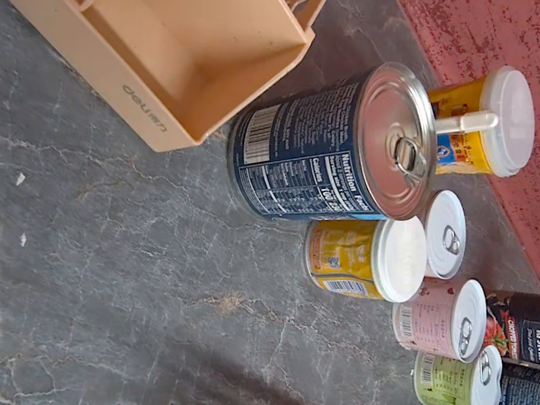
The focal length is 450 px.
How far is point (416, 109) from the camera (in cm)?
27.8
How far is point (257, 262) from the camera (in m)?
0.34
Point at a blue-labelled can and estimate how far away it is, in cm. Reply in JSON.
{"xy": [331, 152], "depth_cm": 25.1}
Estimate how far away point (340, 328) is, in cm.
40.8
